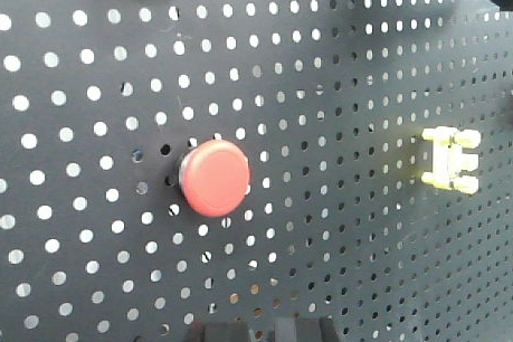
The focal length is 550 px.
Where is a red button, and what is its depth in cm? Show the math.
Pixel: (214, 177)
Edge pixels: (200, 146), (232, 210)
Size in pixels = √((232 - 200)² + (210 - 146)²) = 72 px
Real size ≈ 3.6 cm
Distance = focal length × real size / size in pixels = 550 × 3.6 / 72 = 27.5 cm
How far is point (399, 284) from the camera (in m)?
0.43
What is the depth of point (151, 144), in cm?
27.6
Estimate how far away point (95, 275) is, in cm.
26.8
